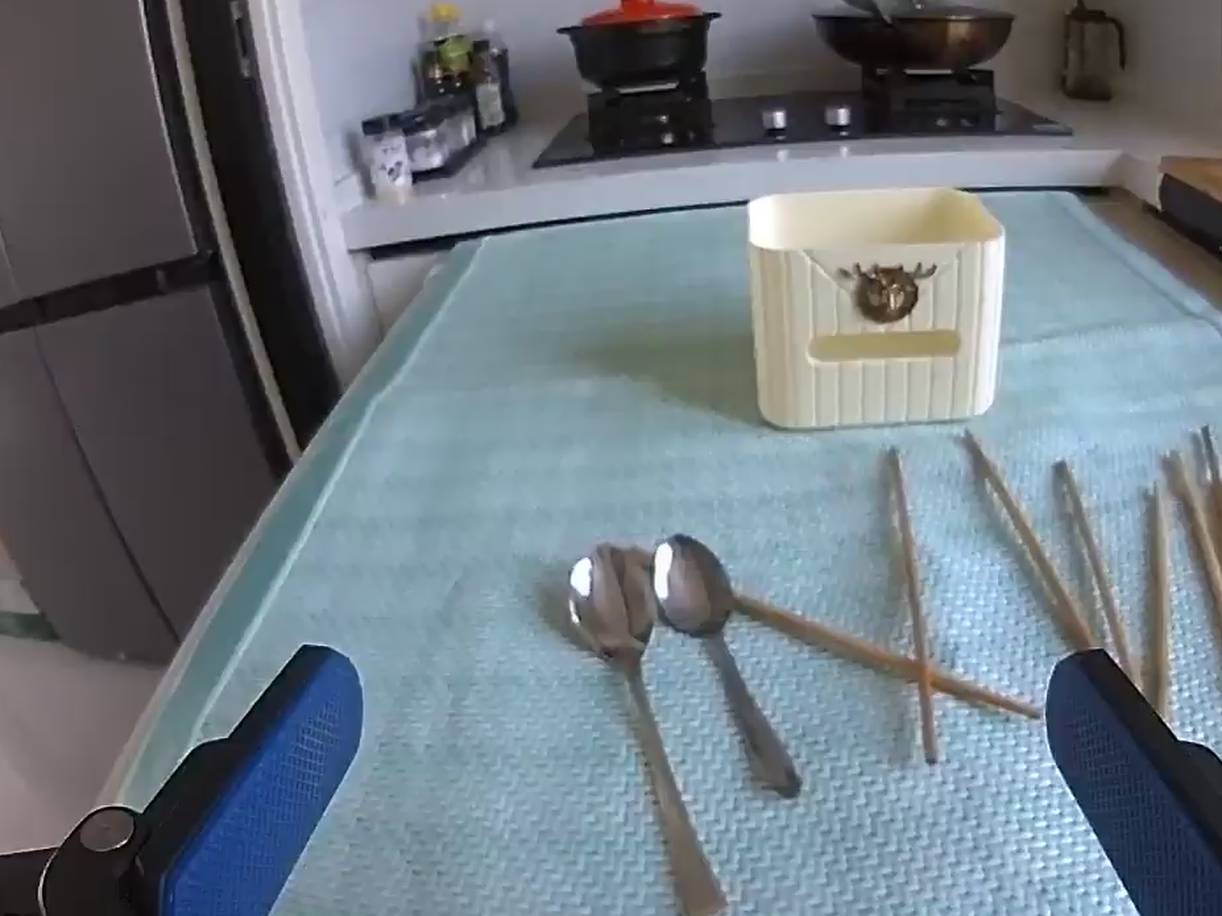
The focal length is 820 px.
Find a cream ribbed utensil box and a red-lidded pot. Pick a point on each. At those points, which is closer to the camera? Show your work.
Cream ribbed utensil box: pixel (873, 290), depth ≈ 48.4 cm
Red-lidded pot: pixel (645, 41), depth ≈ 110.5 cm
Compare the depths: 48.4 < 110.5
Closer: cream ribbed utensil box
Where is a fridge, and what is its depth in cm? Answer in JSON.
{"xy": [37, 178], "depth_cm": 86.6}
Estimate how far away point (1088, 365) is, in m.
0.58
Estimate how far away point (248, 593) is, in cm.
43.8
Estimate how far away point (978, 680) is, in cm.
34.1
